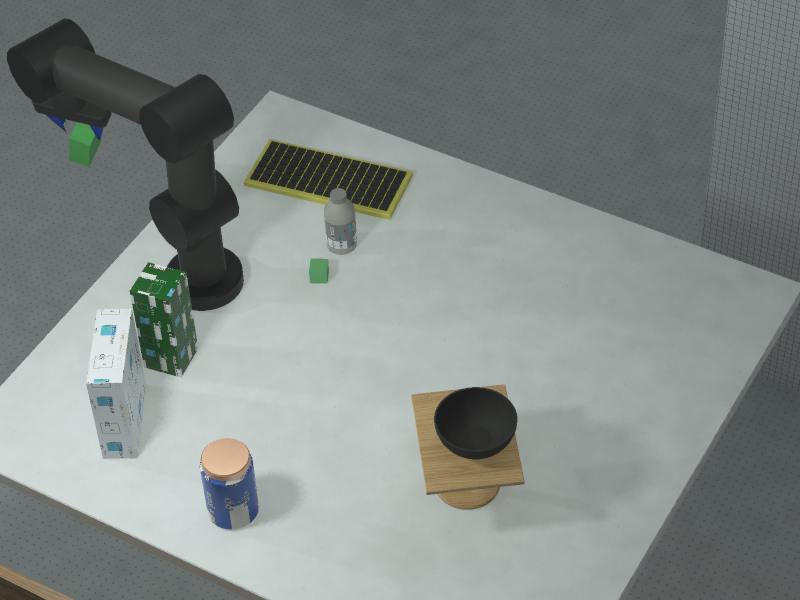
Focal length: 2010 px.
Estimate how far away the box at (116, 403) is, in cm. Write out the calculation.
True span ≈ 25.6 cm
Edge pixels: (116, 309), (116, 458)
Apparent span = 458 − 309 = 149 px
Distance from the camera = focal length × true span / apparent span = 2010 × 25.6 / 149 = 345.3 cm
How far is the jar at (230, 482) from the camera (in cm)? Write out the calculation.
True span ≈ 8.6 cm
Edge pixels: (203, 487), (255, 479)
Apparent span = √((255 − 203)² + (487 − 479)²) = 53 px
Distance from the camera = focal length × true span / apparent span = 2010 × 8.6 / 53 = 326.2 cm
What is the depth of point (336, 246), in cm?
373.3
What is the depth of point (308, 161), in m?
3.899
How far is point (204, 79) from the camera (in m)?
3.376
